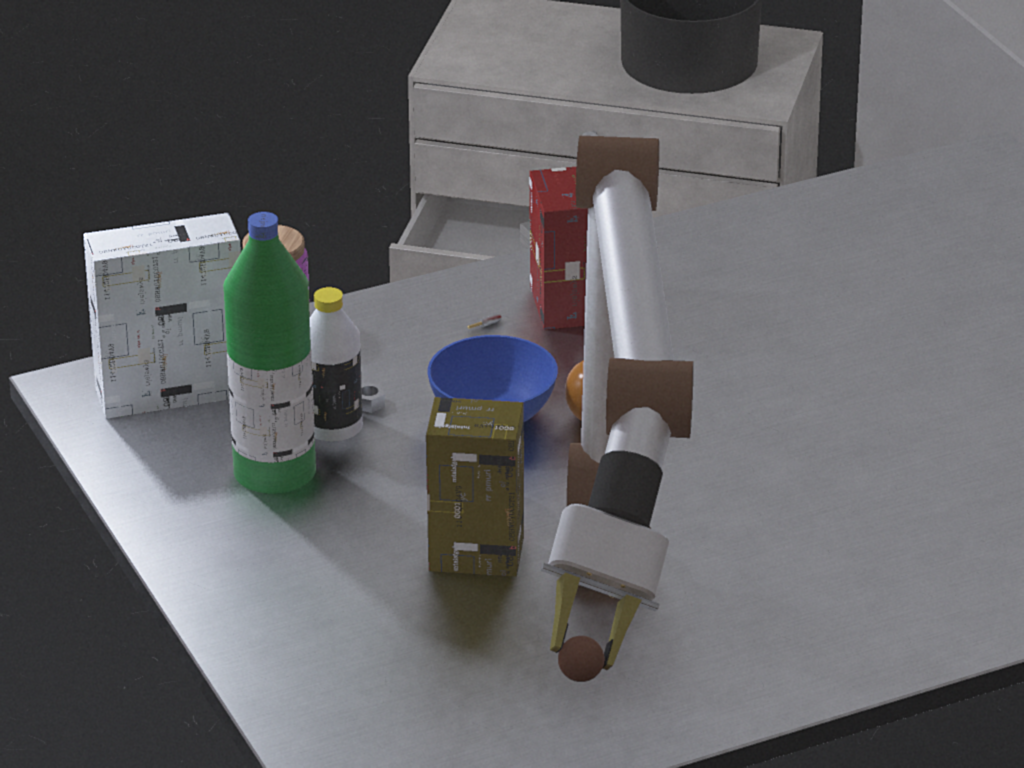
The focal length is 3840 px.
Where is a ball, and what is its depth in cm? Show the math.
Position in the image: (581, 658)
Opposite edges: (558, 659), (603, 659)
Apparent size = 603 − 558 = 45 px
Real size ≈ 4.1 cm
Depth = focal length × real size ÷ apparent size = 3840 × 4.1 ÷ 45 = 349.9 cm
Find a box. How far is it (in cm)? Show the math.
Position in the image: (475, 486)
Opposite edges: (475, 399), (475, 573)
Apparent size = 573 − 399 = 174 px
Real size ≈ 18.3 cm
Depth = focal length × real size ÷ apparent size = 3840 × 18.3 ÷ 174 = 403.9 cm
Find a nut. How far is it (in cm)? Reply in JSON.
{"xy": [372, 397], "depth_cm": 417.7}
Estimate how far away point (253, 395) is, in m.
3.990
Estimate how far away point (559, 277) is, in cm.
428.5
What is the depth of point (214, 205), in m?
6.021
